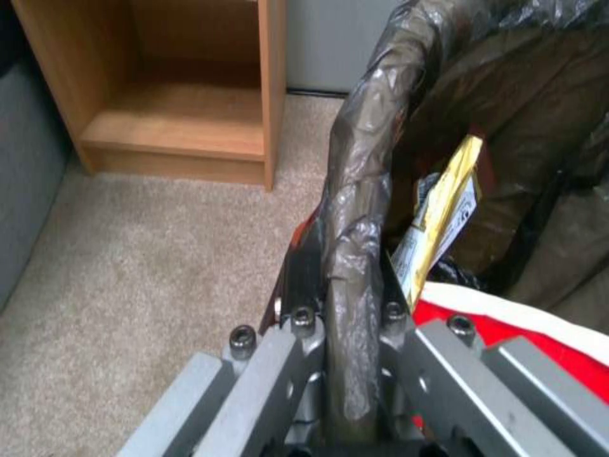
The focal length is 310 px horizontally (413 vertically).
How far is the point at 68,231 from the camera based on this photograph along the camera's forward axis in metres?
0.591

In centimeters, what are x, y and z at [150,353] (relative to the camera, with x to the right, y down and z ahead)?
(-23.7, 13.9, 47.8)

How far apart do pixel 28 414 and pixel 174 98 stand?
21.41 inches

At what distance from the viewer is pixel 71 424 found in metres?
0.417

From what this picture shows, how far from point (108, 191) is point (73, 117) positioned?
0.127m

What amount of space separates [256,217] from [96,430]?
366mm

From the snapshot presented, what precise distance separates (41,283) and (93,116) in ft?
0.987

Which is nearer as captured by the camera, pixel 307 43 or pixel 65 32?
pixel 65 32

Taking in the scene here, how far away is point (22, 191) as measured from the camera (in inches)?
20.74

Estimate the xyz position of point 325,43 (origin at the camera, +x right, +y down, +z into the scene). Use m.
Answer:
(0.053, -0.376, 0.835)

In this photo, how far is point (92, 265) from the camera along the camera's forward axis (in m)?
0.555

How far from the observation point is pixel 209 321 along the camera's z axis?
0.514 meters

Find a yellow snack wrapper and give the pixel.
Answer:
[438,215]

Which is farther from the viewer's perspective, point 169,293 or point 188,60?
point 188,60

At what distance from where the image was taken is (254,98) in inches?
30.42

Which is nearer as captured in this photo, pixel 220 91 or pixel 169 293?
pixel 169 293

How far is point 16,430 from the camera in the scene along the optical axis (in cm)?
40.9

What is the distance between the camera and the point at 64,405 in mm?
430
